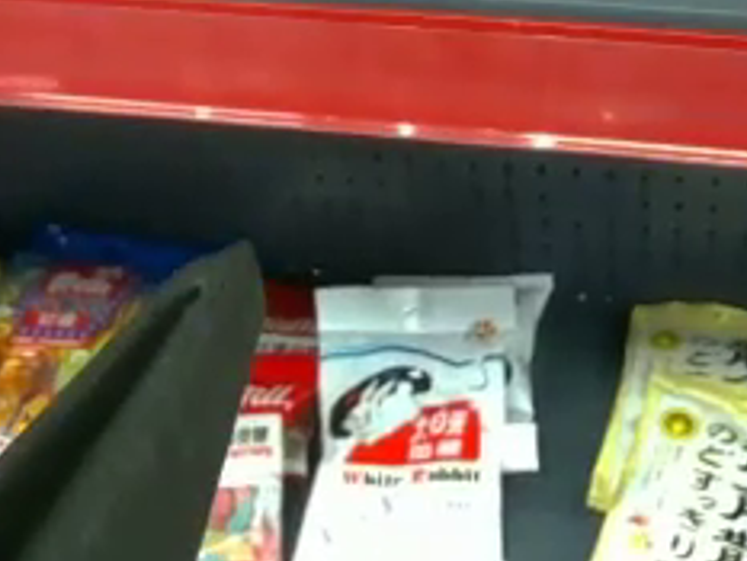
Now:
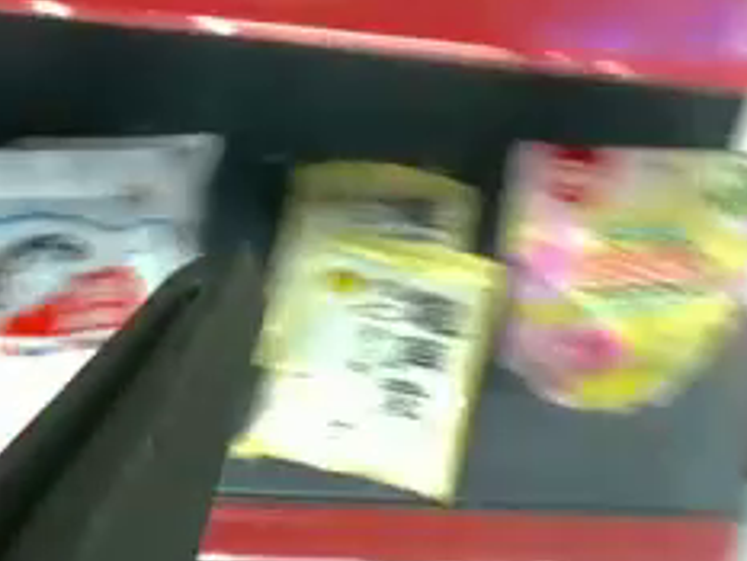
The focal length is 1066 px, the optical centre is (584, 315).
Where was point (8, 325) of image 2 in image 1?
[357, 453]
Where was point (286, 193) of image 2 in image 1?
[628, 334]
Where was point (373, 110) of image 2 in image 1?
[709, 251]
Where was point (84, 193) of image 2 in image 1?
[434, 329]
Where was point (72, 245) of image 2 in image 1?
[419, 378]
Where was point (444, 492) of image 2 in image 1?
out of view
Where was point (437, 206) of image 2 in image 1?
out of view
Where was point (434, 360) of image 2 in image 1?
out of view
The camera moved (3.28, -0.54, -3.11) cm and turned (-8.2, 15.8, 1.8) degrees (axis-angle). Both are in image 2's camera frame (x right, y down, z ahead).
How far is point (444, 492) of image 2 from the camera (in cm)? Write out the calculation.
In image 1: out of view, so can't triangulate
Depth ≈ 67.3 cm
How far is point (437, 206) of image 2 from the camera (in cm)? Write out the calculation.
In image 1: out of view, so can't triangulate
Depth ≈ 80.6 cm
